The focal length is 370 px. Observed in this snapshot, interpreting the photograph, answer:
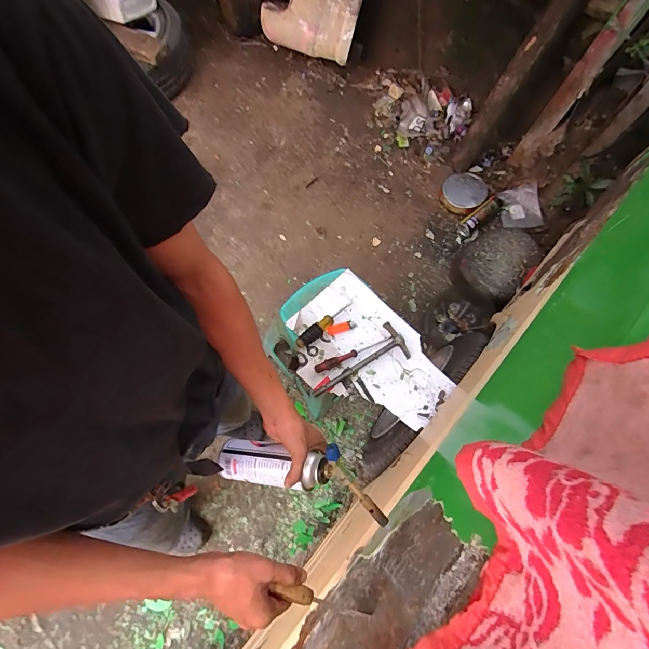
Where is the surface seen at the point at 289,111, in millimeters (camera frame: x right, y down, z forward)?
(-158, -963, 1693)

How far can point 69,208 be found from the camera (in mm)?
226

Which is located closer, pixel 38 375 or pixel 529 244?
pixel 38 375

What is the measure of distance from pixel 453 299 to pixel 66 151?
139.7 centimetres

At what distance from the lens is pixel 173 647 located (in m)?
1.09

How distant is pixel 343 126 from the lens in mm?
1669

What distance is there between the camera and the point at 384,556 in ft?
1.73

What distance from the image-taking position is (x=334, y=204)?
5.182ft

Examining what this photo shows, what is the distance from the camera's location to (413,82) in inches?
66.47

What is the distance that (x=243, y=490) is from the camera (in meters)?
1.22

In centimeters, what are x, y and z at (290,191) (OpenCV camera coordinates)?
(-14.5, -56.6, 159.2)

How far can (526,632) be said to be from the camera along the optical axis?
0.934ft

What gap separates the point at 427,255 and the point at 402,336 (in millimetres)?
722

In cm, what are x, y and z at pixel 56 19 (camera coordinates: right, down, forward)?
(-13.9, -15.9, 19.5)

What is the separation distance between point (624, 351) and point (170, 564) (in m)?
0.53

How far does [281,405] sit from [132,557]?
24.0 cm

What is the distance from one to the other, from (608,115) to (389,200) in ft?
2.68

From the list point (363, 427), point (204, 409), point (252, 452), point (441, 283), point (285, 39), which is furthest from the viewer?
point (285, 39)

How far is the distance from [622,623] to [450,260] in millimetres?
1395

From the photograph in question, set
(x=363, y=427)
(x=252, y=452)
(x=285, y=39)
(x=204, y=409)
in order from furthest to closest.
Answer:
(x=285, y=39)
(x=363, y=427)
(x=252, y=452)
(x=204, y=409)

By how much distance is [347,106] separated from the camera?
1720mm

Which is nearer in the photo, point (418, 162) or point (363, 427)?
point (363, 427)

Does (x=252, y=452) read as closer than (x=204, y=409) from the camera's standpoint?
No
